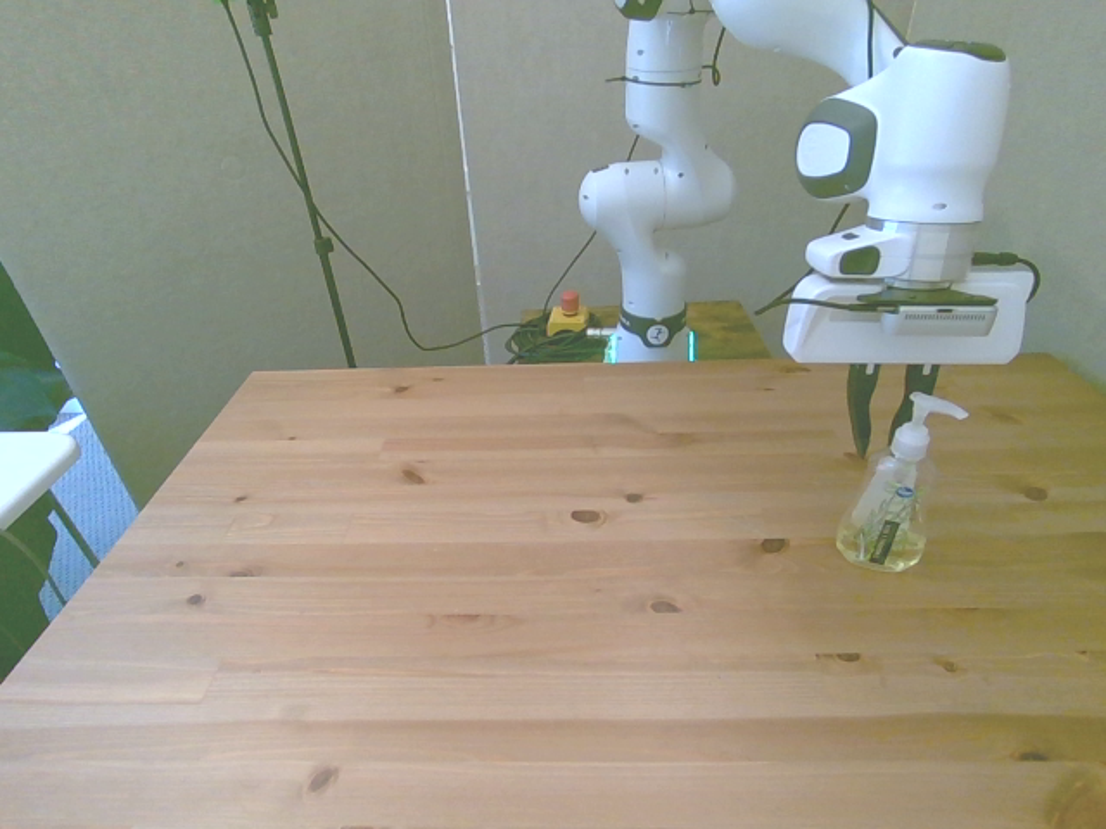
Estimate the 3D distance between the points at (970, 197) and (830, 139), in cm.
12.2
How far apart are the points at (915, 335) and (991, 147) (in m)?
0.155
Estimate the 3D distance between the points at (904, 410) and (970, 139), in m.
0.241
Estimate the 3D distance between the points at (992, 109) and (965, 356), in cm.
20.1
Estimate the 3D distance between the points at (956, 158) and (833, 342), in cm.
16.6
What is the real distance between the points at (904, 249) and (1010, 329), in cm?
13.2
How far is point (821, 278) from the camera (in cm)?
57.7
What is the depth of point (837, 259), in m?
0.560
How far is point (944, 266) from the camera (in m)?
0.546
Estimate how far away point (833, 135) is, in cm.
58.1
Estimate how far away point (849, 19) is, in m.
0.681
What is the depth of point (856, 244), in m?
0.559
